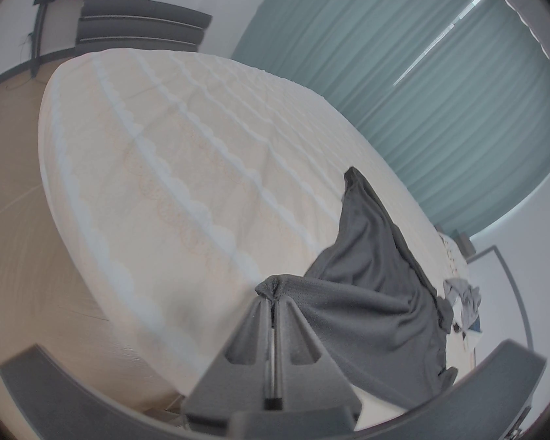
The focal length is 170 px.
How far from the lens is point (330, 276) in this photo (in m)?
0.17

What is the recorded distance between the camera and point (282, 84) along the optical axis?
1.768ft

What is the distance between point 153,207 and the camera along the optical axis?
4.41 inches

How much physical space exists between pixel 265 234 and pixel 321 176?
172 millimetres

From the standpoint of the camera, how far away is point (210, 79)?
0.26 metres

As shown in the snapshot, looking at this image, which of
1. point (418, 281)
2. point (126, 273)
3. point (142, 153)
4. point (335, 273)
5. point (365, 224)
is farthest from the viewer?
point (418, 281)

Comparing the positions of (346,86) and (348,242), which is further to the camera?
(346,86)

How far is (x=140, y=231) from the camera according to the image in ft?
0.33

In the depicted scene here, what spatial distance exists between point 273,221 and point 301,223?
38 millimetres

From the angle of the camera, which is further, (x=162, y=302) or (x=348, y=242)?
(x=348, y=242)

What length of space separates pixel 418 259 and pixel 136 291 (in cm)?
58.3

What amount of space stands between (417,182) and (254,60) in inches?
82.24

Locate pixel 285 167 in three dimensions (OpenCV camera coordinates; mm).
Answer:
(15, -74, 232)

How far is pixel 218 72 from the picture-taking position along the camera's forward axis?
0.952 ft

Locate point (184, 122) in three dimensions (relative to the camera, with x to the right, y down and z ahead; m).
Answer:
(-0.108, -0.116, 0.169)

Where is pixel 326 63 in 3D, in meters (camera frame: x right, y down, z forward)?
(0.477, -1.401, 1.128)

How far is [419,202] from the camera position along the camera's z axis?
4.328ft

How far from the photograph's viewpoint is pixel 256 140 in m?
0.23

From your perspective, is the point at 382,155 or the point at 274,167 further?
the point at 382,155

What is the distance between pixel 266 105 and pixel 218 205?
29.1cm

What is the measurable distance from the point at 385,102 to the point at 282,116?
4.618 feet

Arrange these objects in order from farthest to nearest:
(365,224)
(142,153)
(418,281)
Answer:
(418,281) > (365,224) > (142,153)

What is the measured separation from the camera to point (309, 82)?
1.30 meters
